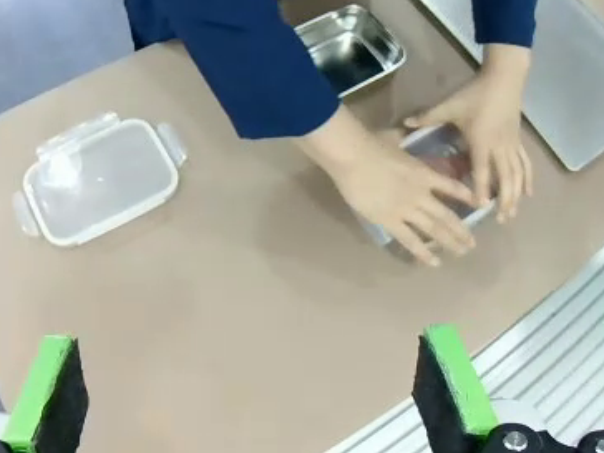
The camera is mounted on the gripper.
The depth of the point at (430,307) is 28.6 in.
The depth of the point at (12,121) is 29.8 in.
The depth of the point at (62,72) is 71.7 in.
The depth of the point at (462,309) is 28.7 in.
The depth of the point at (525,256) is 30.2 in.
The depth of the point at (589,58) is 36.2 in.
